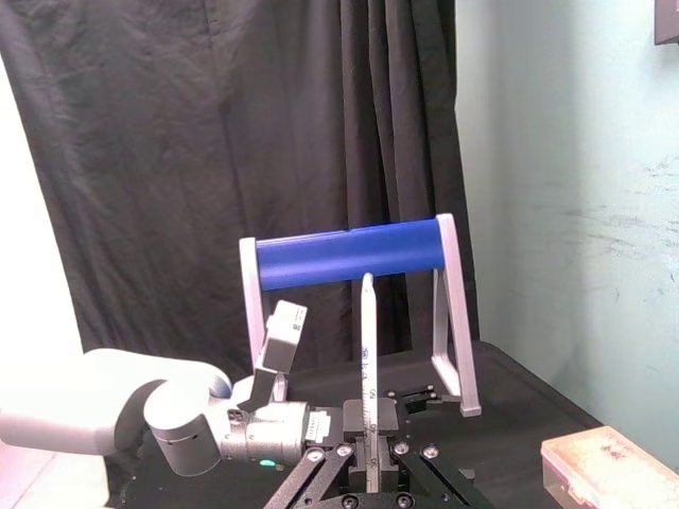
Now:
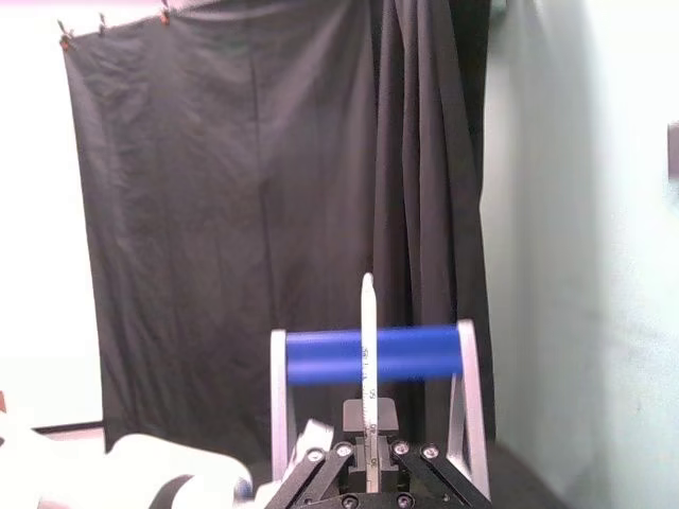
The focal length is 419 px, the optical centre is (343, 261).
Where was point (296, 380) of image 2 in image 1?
[271, 285]
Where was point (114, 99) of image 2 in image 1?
[42, 18]
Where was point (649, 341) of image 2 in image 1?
[630, 228]
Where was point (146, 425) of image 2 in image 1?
hidden
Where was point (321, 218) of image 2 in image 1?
[289, 139]
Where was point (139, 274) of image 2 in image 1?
[102, 215]
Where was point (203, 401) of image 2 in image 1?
[186, 339]
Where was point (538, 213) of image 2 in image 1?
[515, 113]
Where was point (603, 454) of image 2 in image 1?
[583, 347]
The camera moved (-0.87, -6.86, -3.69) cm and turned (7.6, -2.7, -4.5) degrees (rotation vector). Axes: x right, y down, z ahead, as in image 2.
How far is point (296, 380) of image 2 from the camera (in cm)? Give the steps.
Same point in image 1: (271, 285)
Lens distortion: small
With the camera's turn undone = (271, 285) rotated by (-7.6, 2.7, 4.5) degrees = (286, 336)
Disparity in y = 336 - 380 = -44 px
Pixels from centre = 336 - 261 = 75 px
Depth = (focal length · move down - pixels from centre · move ahead) / disparity = (419 · (-6.86) - 75 · (-3.69)) / (-44) = (-2874.34 - (-276.75)) / (-44) = -2597.59 / (-44) = 59.0 cm
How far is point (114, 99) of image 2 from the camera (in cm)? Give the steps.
Same point in image 1: (42, 18)
Lens distortion: small
With the camera's turn undone = (42, 18) rotated by (-7.6, 2.7, 4.5) degrees = (105, 74)
Disparity in y = 74 - 99 = -25 px
Pixels from centre = 74 - 261 = -187 px
Depth = (focal length · move down - pixels from centre · move ahead) / disparity = (419 · (-6.86) - (-187) · (-3.69)) / (-25) = (-2874.34 - 690.03) / (-25) = -3564.37 / (-25) = 142.6 cm
